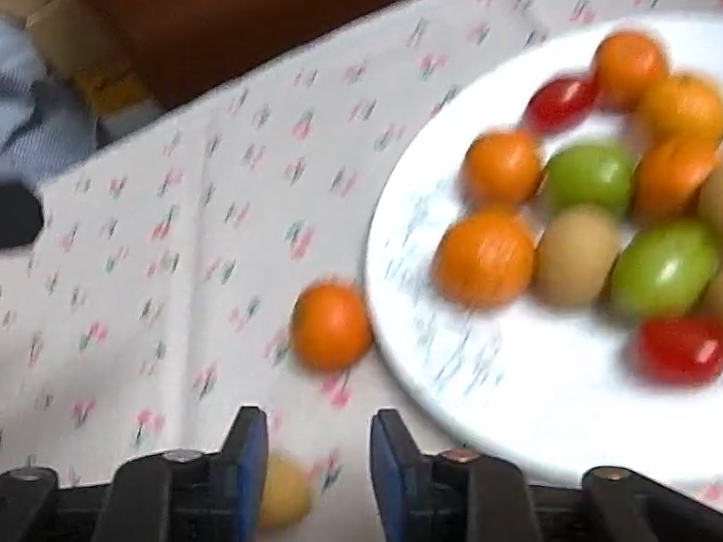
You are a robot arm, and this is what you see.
Question: To tow the cherry tomato at <686, 351> toward the nearer side edge of the picture, do you pull it left?
Answer: no

Question: Would you be wrong to say the orange at <484, 259> is in neither the centre nor the right of the picture?
Answer: yes

Question: If the orange at <484, 259>'s image x-coordinate (increasing rightward) were mistakenly reported using the cherry tomato at <686, 351>'s, would the value be too small or too large?
Answer: too large

Question: If you pan a magnifier upward starting at the photo's bottom edge, which of the orange at <484, 259> or the cherry tomato at <686, 351> does it pass over first?
Answer: the cherry tomato

